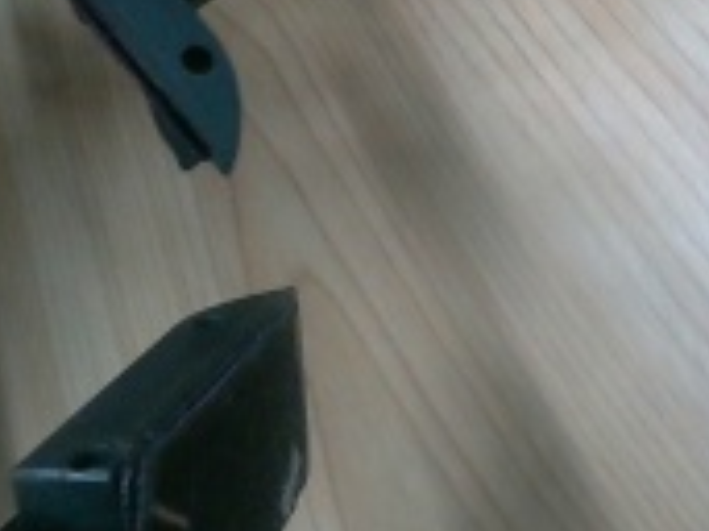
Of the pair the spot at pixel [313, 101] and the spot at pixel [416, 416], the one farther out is the spot at pixel [313, 101].
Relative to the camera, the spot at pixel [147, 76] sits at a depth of 10.5 cm.
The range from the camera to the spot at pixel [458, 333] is 15.0 cm.
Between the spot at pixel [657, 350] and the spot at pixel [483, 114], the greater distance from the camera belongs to the spot at pixel [483, 114].
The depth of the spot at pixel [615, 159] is 15.8 cm.
